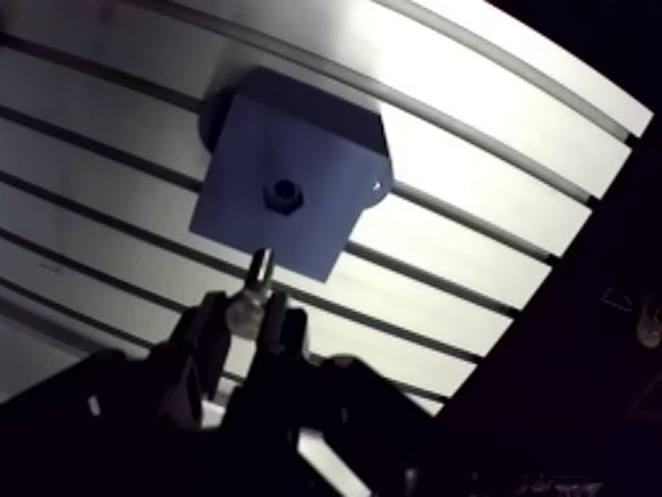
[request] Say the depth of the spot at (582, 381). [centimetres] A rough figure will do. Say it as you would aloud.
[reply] one hundred seventy centimetres
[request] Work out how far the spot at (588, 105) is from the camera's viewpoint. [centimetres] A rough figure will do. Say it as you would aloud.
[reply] twenty-eight centimetres
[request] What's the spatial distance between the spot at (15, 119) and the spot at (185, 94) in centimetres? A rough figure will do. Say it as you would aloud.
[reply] thirteen centimetres
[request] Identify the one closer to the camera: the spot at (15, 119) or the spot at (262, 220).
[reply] the spot at (262, 220)
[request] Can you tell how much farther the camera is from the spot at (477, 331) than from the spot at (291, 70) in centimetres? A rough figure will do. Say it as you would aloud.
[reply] nine centimetres
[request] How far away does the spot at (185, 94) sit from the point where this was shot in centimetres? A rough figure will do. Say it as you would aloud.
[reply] twenty-nine centimetres
